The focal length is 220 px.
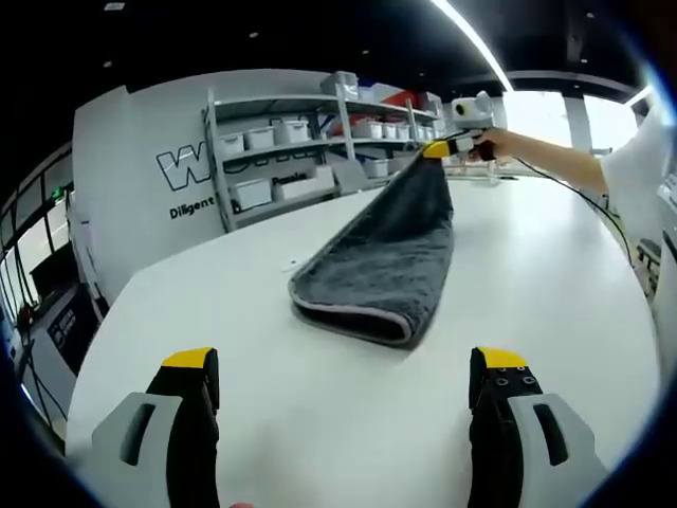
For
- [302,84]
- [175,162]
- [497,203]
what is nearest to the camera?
[497,203]

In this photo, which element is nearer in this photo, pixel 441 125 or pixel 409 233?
pixel 409 233

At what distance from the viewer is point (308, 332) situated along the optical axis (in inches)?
8.80

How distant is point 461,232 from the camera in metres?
0.41

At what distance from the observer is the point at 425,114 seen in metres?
3.48

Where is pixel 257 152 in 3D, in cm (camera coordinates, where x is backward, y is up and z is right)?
(-184.4, 94.1, -79.8)

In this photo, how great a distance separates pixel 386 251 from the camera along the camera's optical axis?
32.8cm

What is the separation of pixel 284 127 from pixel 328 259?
2.19 meters

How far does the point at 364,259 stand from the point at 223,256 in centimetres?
43.2

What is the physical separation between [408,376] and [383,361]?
27 millimetres

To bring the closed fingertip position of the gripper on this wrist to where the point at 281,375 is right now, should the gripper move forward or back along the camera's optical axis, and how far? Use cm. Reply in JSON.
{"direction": "forward", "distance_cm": 4.7}

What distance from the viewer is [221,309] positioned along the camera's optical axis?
29.1 cm

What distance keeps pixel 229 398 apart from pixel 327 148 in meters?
3.17

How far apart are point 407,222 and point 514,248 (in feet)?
0.66

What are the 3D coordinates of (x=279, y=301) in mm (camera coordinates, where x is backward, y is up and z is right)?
(-293, -65, -86)

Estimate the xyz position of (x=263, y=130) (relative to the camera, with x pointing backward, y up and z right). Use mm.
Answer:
(-1920, 1238, -795)

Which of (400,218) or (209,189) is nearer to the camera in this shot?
(400,218)

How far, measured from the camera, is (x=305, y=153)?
278.0 cm

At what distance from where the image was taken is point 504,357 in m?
0.08

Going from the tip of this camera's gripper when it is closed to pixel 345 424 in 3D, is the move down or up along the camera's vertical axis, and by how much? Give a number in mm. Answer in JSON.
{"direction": "down", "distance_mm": 66}

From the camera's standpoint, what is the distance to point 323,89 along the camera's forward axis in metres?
2.47

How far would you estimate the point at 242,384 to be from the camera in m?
0.16

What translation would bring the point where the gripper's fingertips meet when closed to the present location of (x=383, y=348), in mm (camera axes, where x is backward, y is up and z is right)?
(-61, -35, 39)

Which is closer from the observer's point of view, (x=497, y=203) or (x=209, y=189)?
(x=497, y=203)

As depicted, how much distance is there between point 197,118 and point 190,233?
1.34m

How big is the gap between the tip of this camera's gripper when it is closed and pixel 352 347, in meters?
0.08

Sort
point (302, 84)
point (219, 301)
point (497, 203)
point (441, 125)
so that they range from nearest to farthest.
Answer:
1. point (219, 301)
2. point (497, 203)
3. point (302, 84)
4. point (441, 125)
